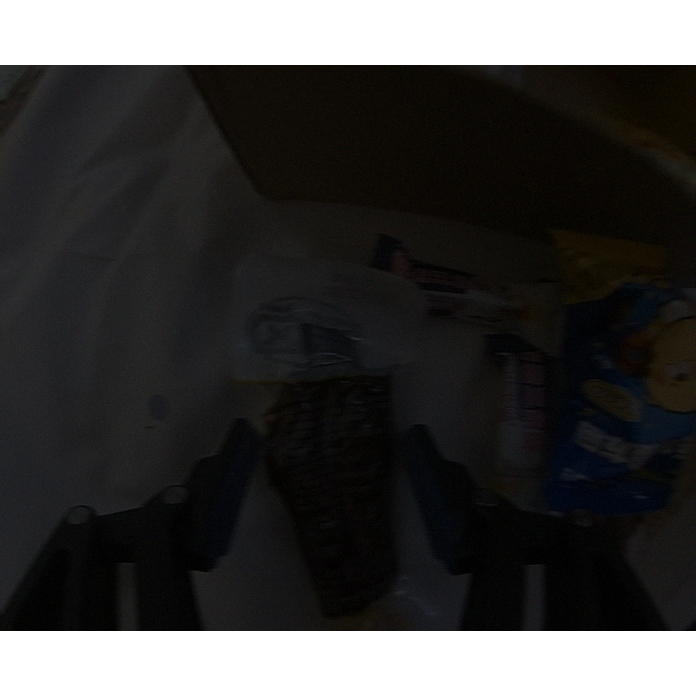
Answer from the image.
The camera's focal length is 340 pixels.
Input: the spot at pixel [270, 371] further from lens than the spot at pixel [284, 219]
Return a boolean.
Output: False
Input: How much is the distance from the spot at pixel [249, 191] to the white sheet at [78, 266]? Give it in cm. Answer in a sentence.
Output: That's roughly 9.3cm.
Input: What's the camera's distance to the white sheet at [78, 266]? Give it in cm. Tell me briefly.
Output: Maybe 12.5cm.
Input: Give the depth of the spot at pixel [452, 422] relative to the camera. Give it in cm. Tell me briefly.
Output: About 12.5cm from the camera.
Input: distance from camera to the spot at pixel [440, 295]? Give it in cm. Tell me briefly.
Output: About 11.8cm.
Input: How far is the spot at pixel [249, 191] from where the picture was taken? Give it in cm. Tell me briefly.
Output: About 13.8cm from the camera.
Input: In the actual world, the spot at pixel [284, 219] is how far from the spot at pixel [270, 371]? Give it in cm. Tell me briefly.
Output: Around 7.0cm.
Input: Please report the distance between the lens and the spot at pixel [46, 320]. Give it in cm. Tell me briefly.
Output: 11.9cm from the camera.
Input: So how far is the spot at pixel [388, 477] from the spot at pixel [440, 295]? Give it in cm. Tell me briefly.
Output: Roughly 6.5cm in a straight line.
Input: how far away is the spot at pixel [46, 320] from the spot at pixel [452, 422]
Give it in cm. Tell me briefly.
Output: ~19.1cm
